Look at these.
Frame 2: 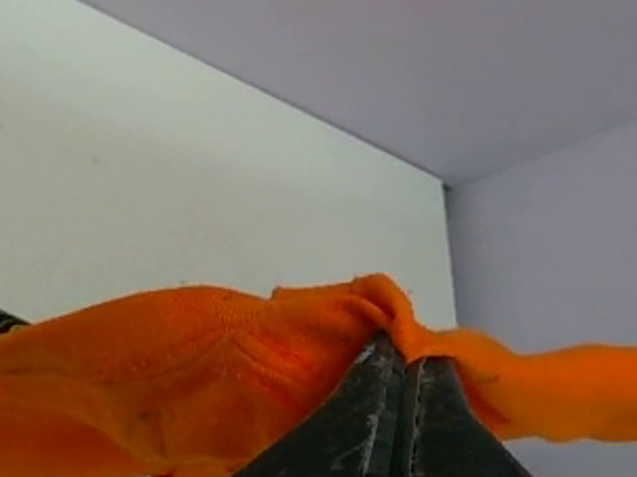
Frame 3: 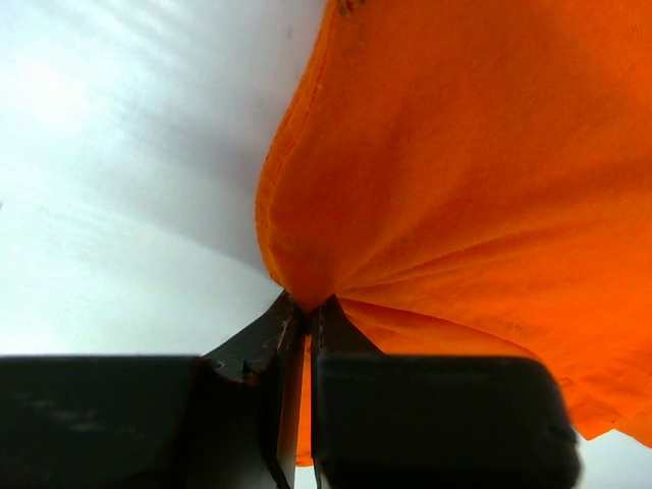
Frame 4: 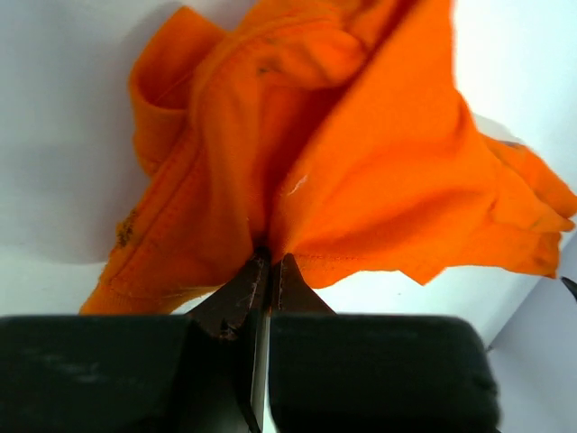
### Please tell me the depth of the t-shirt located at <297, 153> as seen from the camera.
Approx. 135mm

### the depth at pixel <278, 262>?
Approx. 126mm

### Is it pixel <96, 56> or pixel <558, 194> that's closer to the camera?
Pixel <96, 56>

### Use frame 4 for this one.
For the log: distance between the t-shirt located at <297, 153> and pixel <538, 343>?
Approx. 904mm

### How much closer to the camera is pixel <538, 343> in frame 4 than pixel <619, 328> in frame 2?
175mm

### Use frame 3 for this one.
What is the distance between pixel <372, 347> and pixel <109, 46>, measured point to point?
Approx. 93mm

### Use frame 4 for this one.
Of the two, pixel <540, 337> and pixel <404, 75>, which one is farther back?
Pixel <540, 337>

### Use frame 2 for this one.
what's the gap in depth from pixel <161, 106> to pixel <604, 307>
Approx. 171mm

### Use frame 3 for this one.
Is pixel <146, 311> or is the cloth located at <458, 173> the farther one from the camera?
Pixel <146, 311>

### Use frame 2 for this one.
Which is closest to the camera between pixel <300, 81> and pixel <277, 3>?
Pixel <277, 3>

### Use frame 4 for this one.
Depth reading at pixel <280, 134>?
Approx. 132mm

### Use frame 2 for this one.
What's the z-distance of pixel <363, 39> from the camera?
Approx. 832mm

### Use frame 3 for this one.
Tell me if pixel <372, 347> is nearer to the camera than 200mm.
Yes

